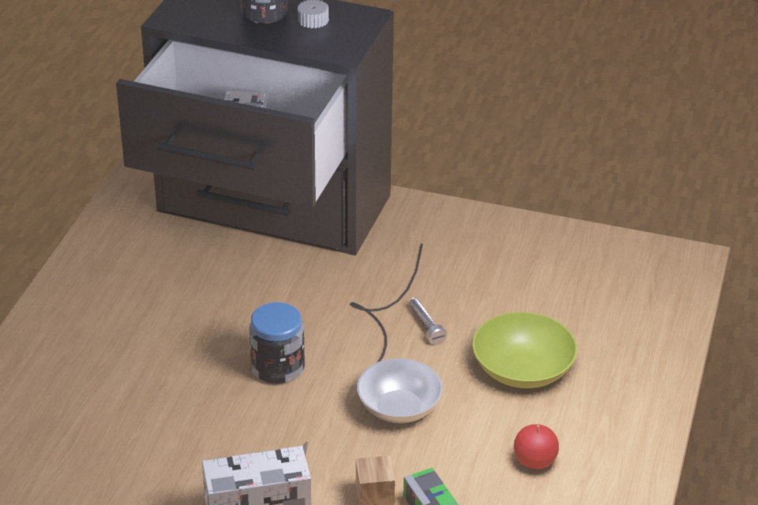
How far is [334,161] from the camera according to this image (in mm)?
2585

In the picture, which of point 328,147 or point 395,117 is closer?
point 328,147

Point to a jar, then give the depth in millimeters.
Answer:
(276, 342), 2443 millimeters

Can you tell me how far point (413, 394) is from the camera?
2.47 metres

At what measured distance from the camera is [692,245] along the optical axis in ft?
9.06

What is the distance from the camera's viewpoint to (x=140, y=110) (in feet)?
8.28

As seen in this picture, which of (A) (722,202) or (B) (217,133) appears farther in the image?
(A) (722,202)

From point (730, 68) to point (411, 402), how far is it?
2.27 metres

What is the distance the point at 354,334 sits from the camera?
8.470 feet

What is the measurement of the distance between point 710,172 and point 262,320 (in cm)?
190.5

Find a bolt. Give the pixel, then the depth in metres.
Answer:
(433, 329), 2.549 metres

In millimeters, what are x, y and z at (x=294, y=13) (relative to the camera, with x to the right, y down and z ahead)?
(-129, -365, 2633)

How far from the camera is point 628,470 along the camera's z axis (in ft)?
7.76

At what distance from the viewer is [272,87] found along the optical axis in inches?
103.98

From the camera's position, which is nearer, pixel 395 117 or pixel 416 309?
pixel 416 309

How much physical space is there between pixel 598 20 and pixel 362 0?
25.25 inches

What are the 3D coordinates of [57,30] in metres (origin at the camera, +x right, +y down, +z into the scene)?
(-0.851, -0.588, 4.554)

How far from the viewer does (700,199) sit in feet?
13.11

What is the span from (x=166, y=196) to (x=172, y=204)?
0.02 m
